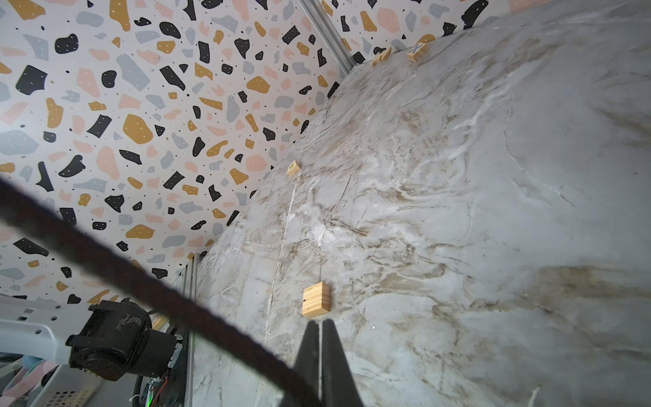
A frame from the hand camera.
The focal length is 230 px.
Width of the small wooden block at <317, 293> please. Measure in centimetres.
Probably around 3.3 centimetres.

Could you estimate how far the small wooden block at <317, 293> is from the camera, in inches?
Roughly 10.4 inches.

